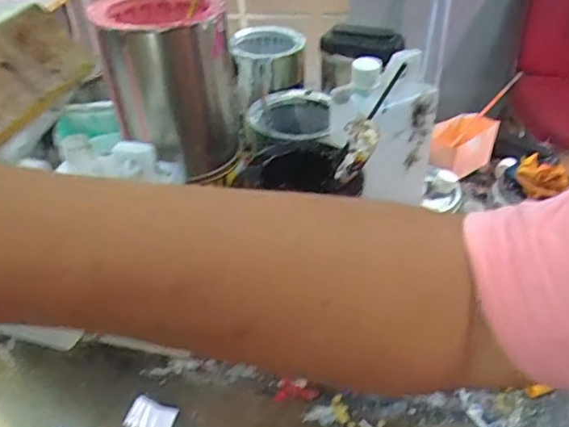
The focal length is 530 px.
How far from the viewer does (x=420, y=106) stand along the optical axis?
508 mm

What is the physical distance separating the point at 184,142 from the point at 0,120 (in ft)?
0.90

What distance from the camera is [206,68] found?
1.479ft

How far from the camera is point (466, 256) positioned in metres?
0.23

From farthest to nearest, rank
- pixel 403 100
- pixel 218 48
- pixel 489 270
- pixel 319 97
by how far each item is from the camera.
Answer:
pixel 319 97, pixel 403 100, pixel 218 48, pixel 489 270

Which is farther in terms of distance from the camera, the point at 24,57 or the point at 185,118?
the point at 185,118

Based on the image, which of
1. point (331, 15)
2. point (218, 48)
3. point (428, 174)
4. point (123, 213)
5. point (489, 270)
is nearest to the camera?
point (123, 213)

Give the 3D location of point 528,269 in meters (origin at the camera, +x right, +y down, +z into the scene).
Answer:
(0.103, 0.024, 0.221)

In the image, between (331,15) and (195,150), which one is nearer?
(195,150)

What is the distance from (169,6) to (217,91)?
8.7 cm

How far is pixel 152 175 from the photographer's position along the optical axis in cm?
42.5

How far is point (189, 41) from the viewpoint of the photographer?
0.42 meters

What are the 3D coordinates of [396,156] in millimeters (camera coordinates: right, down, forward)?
(112, -57, 523)

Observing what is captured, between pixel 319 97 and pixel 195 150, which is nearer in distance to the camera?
pixel 195 150

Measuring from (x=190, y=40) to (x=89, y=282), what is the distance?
1.028ft

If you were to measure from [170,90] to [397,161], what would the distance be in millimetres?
231

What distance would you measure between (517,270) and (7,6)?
5.886 feet

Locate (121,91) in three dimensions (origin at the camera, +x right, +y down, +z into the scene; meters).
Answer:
(-0.134, -0.101, 0.442)

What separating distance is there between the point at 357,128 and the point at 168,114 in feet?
0.54

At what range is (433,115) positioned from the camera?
517 millimetres

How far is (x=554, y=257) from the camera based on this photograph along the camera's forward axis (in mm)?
218

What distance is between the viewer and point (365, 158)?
0.45 meters

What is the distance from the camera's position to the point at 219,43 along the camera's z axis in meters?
0.44
